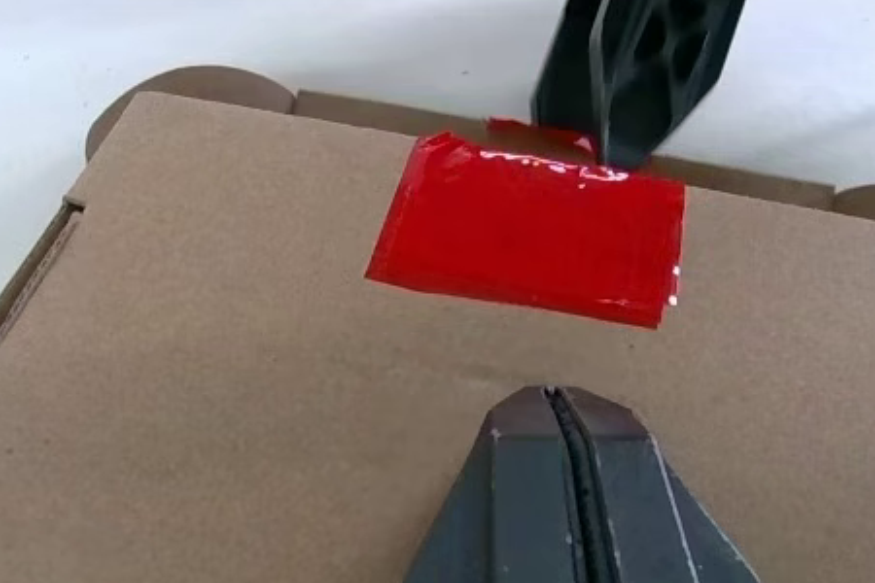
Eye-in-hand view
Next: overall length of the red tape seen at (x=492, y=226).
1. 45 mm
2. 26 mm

1

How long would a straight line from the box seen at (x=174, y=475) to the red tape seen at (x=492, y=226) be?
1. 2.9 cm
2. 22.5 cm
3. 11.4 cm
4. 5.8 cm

4

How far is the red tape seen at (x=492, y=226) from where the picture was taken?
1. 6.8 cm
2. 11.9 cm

2

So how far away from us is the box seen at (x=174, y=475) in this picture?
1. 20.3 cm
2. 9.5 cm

2

